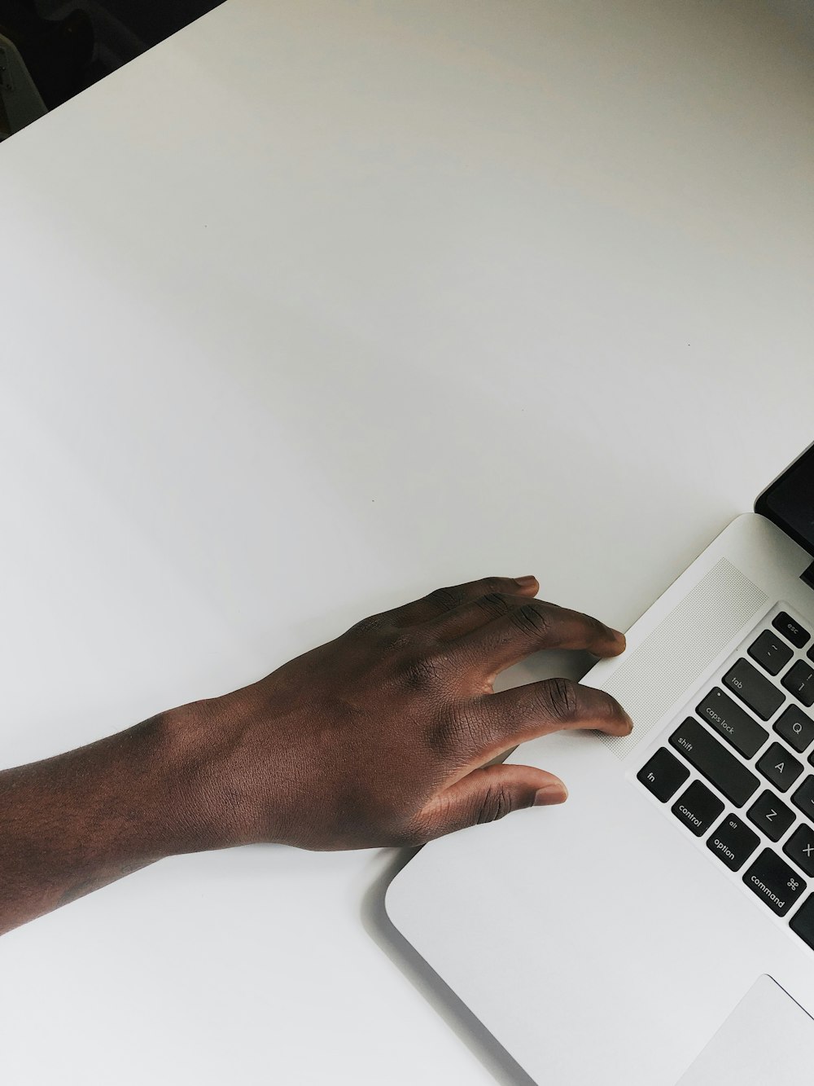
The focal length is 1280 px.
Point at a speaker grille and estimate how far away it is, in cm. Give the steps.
Pixel: (682, 649)
Edge pixels: (604, 740), (742, 573)
Size in pixels = √((742 − 604)² + (740 − 573)²) = 217 px
Actual size ≈ 9.2 cm
Distance = focal length × actual size / size in pixels = 1280 × 9.2 / 217 = 54.3 cm
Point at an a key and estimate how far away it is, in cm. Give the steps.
Pixel: (715, 762)
Edge pixels: (679, 727), (750, 795)
Size in pixels = √((750 − 679)² + (795 − 727)²) = 98 px
Actual size ≈ 4.0 cm
Distance = focal length × actual size / size in pixels = 1280 × 4.0 / 98 = 52.2 cm
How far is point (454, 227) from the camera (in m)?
0.623
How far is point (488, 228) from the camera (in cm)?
62.3
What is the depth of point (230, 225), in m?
0.618
